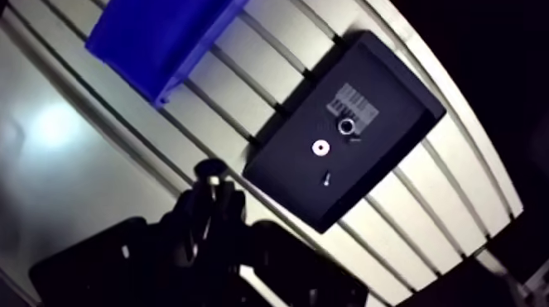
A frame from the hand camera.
From the look of it, the flat white washer at pixel (320,148) is 0.367 m from the camera.
The black tray at pixel (282,175) has a depth from the camera of 0.384 m.
The white barcode label at pixel (360,101) appears at a camera distance of 0.341 m.
In this photo, of point (498,224) and point (63,30), the one closer to the camera is point (63,30).
